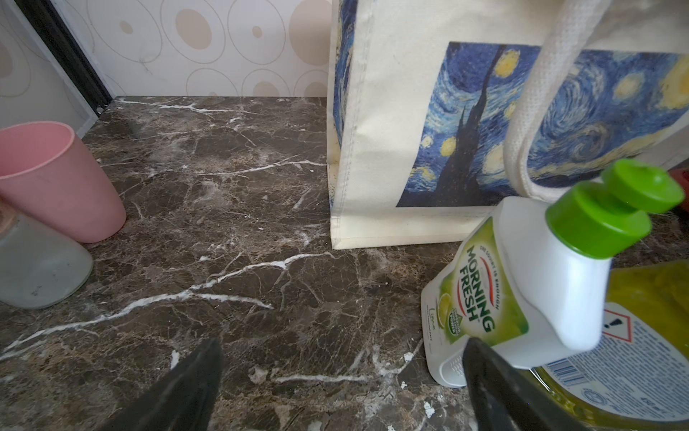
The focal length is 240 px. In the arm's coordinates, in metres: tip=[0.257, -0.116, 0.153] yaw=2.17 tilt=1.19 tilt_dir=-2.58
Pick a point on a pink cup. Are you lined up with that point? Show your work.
Pink cup: at (56, 184)
Spot straight below the gripper: (326, 398)
Error right in the image: about -0.250 m
Error up in the image: about 0.134 m
Image right, in the arm's axes = (cos(yaw), sin(yaw)) = (cos(2.17), sin(2.17)) = (-0.564, 0.826)
Image up, in the arm's axes = (-sin(yaw), cos(yaw)) = (-0.826, -0.564)
Move = error right * image right + error up * image up = -0.250 * (-0.564, 0.826) + 0.134 * (-0.826, -0.564) = (0.030, -0.282) m
Target = tip + move = (0.257, -0.116) + (0.030, -0.282) = (0.287, -0.398) m
Length of the move = sqrt(0.030^2 + (-0.282)^2) = 0.284 m
Lined up (within 0.02 m)? 0.284 >= 0.02, so no
